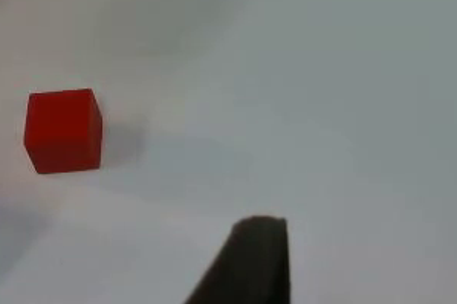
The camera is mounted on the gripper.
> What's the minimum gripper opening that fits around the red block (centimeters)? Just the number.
3.5
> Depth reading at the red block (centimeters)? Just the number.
42.8
